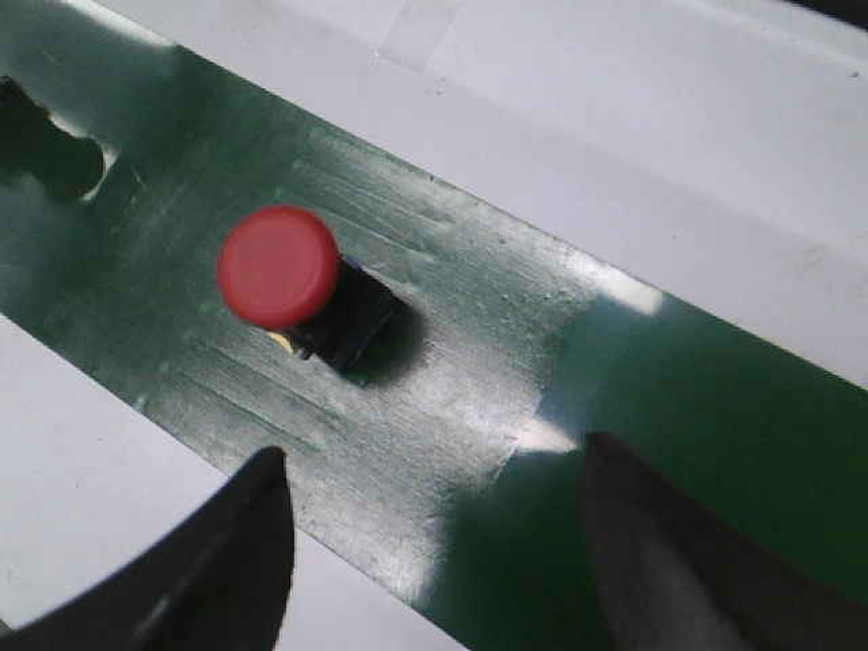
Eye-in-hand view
1. How far left/right must the TCP travel to sit in line with the red button? [centimeters] Round it. Digits only. Use signs: + is right.
-5
2. The red button: how far in front of the fingers, along the direction the hand points? [centimeters] Round it. Digits only.
9
